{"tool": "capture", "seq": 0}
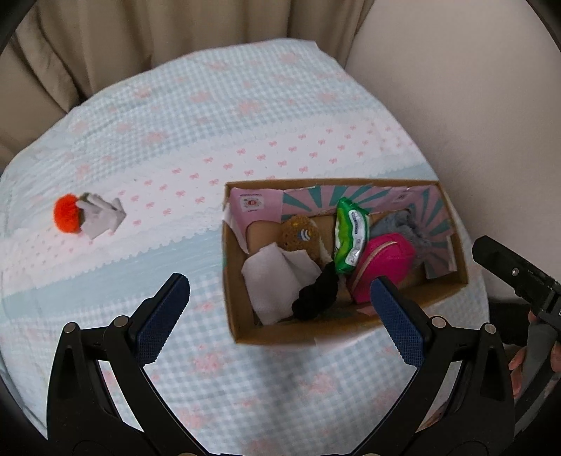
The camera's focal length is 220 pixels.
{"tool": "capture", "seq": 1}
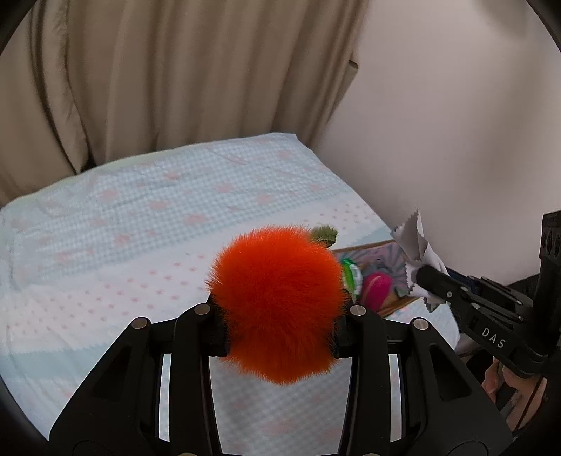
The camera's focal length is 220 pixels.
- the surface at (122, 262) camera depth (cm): 44
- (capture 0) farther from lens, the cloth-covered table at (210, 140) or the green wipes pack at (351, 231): cloth-covered table
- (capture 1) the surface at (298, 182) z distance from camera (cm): 76
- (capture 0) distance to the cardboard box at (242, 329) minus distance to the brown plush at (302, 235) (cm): -8
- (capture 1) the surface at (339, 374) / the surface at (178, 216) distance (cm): 59
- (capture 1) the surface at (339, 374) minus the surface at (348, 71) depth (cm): -37
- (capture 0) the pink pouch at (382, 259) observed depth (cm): 23
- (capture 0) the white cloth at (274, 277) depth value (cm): 30
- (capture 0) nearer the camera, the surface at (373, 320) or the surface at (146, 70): surface at (373, 320)
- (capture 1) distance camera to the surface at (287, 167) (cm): 78
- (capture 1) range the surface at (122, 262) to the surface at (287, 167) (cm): 63
